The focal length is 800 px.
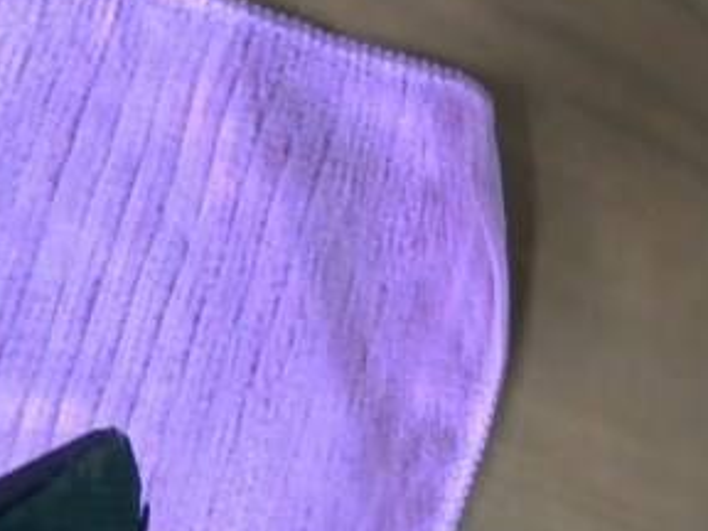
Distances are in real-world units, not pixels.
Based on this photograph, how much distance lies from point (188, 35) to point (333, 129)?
37 millimetres

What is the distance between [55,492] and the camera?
0.292 feet

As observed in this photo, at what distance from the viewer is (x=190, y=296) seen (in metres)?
0.191

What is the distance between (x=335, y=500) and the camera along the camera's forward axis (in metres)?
0.195

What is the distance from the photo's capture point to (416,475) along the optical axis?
19.3cm

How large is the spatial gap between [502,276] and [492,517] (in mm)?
61

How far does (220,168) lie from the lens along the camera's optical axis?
186 millimetres

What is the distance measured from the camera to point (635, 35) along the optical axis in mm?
178

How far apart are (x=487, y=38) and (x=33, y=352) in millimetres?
123

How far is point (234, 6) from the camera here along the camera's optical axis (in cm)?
17.8

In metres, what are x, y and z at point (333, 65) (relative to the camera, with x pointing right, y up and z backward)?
(-0.004, 0.045, -0.179)

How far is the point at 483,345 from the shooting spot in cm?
18.7

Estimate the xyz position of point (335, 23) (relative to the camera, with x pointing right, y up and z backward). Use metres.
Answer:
(-0.004, 0.055, -0.181)

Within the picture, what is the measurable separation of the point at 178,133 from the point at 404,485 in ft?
0.315

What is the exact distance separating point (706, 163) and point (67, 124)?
147 mm

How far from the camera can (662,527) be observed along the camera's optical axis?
196 mm

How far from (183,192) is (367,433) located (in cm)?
6.9

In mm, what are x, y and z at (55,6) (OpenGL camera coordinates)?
(-63, 56, -183)
